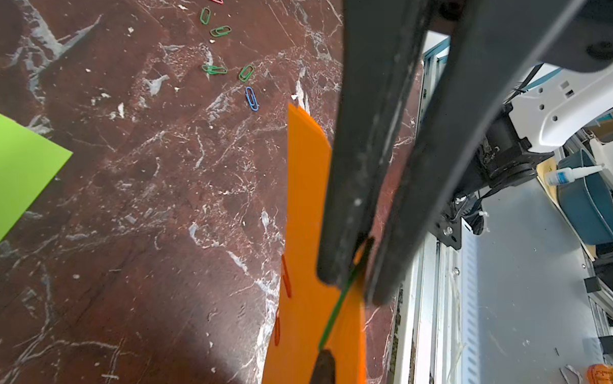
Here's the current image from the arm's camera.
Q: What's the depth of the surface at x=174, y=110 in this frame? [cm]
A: 29.8 centimeters
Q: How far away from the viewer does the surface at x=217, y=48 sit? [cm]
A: 35.1 centimeters
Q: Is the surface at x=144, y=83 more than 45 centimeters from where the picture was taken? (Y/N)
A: N
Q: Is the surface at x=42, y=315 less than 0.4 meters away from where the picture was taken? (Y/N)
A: Y
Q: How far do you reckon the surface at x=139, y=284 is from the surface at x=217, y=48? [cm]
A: 22.5 centimeters
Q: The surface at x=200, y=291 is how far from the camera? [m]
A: 0.260 meters
